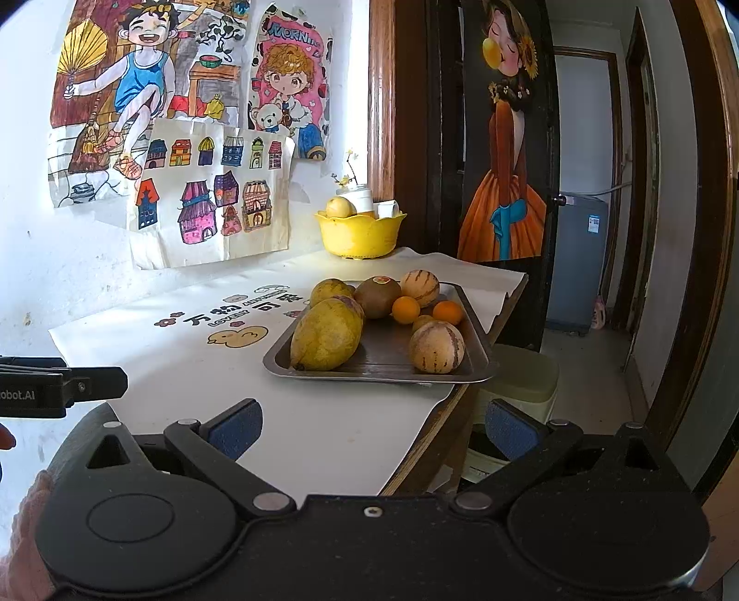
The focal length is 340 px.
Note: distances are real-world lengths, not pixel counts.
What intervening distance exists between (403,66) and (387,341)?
2.620 ft

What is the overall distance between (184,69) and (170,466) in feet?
2.127

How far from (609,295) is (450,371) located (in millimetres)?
2480

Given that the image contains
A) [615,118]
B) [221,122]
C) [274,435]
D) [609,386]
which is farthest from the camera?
[615,118]

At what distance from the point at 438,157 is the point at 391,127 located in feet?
0.814

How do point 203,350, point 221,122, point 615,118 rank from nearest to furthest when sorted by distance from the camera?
point 203,350, point 221,122, point 615,118

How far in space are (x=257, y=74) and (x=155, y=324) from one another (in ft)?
1.761

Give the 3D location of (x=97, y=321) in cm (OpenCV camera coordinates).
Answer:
(-39.6, 0.4, 38.2)

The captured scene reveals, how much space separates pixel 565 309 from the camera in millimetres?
1886

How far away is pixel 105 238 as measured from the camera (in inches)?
15.94

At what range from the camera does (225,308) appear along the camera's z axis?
458 millimetres

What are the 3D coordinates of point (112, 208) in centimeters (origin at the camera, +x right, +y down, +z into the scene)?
(-40.3, -17.1, 40.3)

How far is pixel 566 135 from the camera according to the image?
1.962 meters

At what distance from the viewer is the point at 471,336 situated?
34.4 cm

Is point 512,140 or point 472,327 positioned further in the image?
point 512,140

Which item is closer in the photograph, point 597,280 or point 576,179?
point 597,280

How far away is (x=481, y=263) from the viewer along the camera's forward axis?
1224 mm

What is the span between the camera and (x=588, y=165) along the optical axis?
195.6cm

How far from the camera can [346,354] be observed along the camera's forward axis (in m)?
0.292

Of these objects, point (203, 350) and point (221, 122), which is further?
point (221, 122)

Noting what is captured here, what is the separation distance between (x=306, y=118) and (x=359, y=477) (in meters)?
0.782

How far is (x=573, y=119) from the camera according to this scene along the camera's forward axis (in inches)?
74.38

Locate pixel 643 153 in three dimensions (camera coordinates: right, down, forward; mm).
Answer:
(1835, -1121, 1602)
